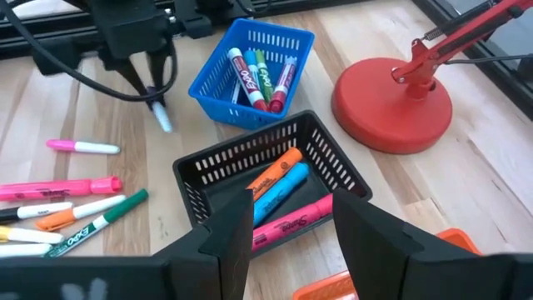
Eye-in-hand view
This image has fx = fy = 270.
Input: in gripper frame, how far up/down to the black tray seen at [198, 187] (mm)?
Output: Down by 82 millimeters.
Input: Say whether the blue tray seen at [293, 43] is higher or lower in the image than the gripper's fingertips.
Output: Higher.
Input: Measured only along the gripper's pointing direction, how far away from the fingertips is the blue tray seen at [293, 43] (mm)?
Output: 300 millimeters.
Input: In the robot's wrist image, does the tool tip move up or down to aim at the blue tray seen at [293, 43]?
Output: Up.
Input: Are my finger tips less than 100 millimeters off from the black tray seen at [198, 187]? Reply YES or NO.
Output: NO.
